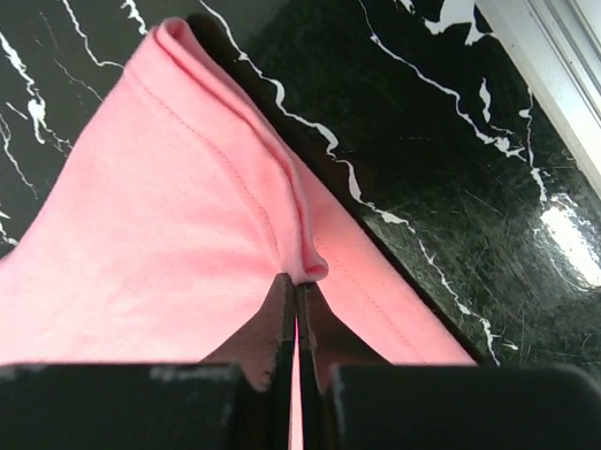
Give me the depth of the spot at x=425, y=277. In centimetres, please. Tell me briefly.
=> The range from the camera to the spot at x=425, y=277 is 16.7 cm.
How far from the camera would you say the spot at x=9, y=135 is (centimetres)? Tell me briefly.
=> From the viewpoint of this photo, the spot at x=9, y=135 is 21.1 cm away.
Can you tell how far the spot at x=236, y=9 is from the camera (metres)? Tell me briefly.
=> In this image, the depth of the spot at x=236, y=9 is roughly 0.145 m.
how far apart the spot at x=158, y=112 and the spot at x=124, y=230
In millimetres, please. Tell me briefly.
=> The distance separating the spot at x=158, y=112 and the spot at x=124, y=230 is roughly 67 mm.
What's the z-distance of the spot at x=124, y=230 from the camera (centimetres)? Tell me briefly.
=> The distance from the camera to the spot at x=124, y=230 is 20.8 cm.
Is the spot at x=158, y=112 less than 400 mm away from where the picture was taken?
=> Yes.
